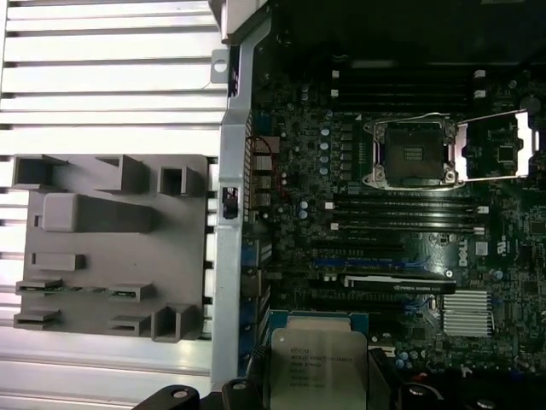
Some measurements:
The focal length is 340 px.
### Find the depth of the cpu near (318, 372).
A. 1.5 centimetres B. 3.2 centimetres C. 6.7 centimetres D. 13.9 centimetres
D

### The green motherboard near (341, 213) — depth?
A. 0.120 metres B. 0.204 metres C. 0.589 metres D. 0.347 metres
D

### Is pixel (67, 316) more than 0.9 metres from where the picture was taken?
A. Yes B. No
B

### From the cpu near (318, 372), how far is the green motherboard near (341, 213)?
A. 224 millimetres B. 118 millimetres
A

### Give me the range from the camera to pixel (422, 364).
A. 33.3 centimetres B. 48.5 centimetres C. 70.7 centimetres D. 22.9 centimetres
A

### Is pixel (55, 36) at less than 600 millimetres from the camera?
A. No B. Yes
B

